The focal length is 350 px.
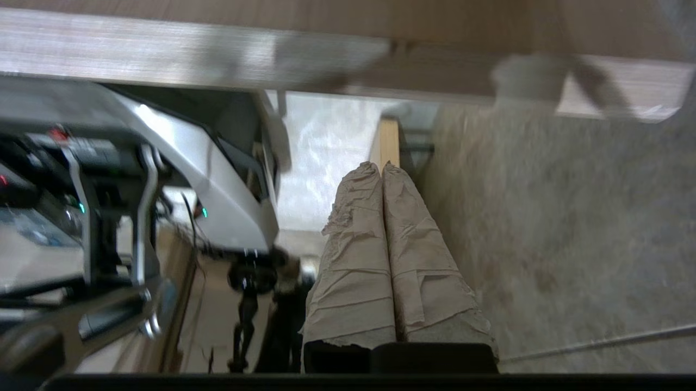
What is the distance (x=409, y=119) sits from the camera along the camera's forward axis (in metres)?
0.779

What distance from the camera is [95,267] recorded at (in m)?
0.630

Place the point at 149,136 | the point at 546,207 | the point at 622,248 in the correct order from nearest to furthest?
the point at 622,248 → the point at 546,207 → the point at 149,136

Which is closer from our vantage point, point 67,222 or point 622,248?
point 622,248

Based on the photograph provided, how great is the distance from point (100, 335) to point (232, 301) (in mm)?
909

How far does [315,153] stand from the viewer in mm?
882

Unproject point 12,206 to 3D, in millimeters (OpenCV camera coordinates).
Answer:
(-581, 13, 596)

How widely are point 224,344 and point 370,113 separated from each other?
0.980 m

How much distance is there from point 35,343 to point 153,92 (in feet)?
1.109

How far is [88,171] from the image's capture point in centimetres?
61.7

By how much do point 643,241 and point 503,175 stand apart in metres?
0.213

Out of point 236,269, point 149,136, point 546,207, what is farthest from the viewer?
point 236,269

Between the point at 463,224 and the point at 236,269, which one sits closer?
the point at 463,224

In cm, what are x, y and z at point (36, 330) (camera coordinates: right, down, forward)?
(-36.0, 15.1, 39.8)

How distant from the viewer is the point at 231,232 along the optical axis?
752 mm

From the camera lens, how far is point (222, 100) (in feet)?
1.936

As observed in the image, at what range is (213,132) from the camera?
0.536m

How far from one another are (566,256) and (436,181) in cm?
40.9

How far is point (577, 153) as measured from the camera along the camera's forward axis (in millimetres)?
315

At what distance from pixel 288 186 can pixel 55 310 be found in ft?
2.027

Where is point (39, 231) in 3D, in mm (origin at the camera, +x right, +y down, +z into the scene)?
(-586, 60, 653)

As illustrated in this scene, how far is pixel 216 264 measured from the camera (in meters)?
1.378

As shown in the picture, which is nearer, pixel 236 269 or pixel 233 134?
pixel 233 134
